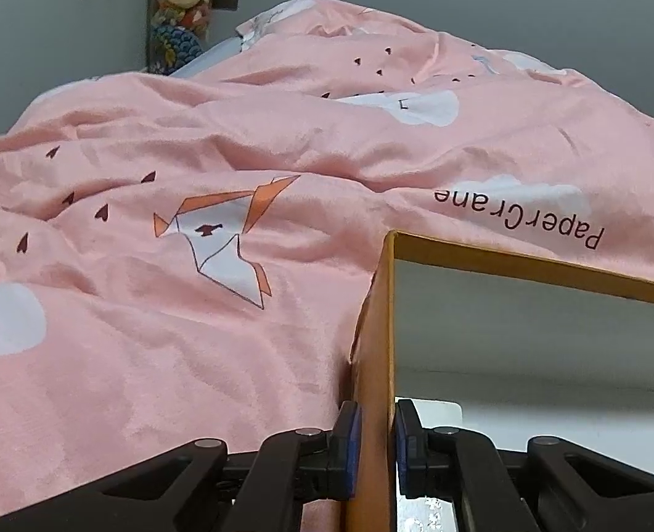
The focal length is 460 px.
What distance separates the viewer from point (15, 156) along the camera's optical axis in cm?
32.6

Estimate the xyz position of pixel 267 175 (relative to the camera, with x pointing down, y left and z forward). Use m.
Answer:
(-0.069, 0.046, 0.345)

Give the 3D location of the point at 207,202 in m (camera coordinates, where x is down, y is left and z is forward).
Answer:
(-0.047, 0.087, 0.326)

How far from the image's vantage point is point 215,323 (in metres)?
0.263

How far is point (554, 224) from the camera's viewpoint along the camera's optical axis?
1.282 feet

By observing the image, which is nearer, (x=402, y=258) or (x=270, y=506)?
(x=270, y=506)

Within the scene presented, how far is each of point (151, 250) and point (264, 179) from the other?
102 mm

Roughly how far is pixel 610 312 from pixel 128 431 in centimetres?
26.6

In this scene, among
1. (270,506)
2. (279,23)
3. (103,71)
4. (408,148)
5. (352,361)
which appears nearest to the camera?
(270,506)

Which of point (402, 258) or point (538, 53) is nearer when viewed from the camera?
point (402, 258)

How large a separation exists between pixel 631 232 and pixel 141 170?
44.8 cm

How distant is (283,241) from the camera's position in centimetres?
32.5

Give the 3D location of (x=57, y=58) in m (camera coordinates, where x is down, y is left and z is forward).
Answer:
(-0.692, 0.904, 1.218)

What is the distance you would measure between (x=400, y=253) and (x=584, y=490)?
15.4cm

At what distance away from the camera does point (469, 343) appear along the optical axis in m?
0.260

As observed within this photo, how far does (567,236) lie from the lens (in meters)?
0.394

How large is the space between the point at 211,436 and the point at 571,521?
0.600 ft

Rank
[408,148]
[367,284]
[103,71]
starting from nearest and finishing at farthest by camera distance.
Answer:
[367,284]
[408,148]
[103,71]

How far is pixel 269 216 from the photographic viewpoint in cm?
33.0

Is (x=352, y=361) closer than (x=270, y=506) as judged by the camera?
No

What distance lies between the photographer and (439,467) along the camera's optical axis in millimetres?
94

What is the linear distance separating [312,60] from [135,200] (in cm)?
33.8

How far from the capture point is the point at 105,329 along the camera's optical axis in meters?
0.223
